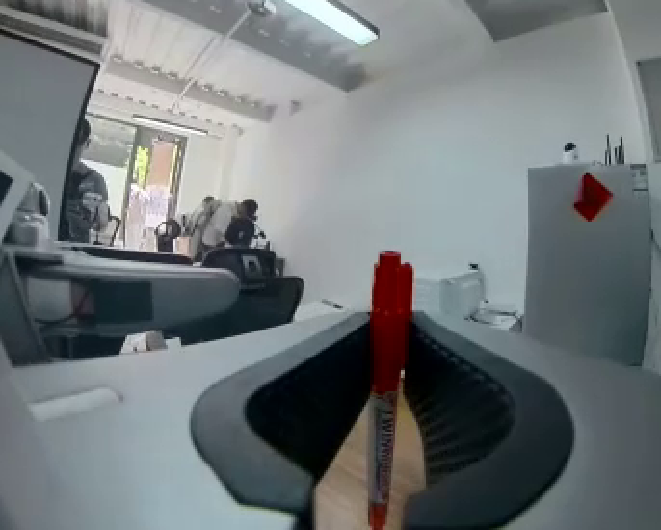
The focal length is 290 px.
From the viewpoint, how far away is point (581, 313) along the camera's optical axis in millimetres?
926

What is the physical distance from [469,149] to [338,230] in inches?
59.07

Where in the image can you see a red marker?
(388,386)

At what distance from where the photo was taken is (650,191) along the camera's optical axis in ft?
2.751

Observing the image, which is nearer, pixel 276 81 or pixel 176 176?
pixel 276 81

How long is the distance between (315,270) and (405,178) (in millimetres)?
1460

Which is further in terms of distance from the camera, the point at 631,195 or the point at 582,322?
the point at 582,322

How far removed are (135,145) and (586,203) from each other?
5972 millimetres

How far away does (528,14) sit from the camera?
123.4 centimetres

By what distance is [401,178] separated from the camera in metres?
2.230

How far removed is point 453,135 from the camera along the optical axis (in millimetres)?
1823

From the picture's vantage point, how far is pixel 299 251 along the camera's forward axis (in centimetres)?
342.6

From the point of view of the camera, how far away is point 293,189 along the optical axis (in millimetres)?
3527

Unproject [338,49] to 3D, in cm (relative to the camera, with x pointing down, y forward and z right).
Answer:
(-195.4, 220.2, -0.1)

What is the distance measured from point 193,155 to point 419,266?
4625mm

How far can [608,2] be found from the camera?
71.4 cm

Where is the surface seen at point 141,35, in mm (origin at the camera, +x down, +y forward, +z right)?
(-2114, 2195, -2082)

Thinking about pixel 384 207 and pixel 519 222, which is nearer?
pixel 519 222
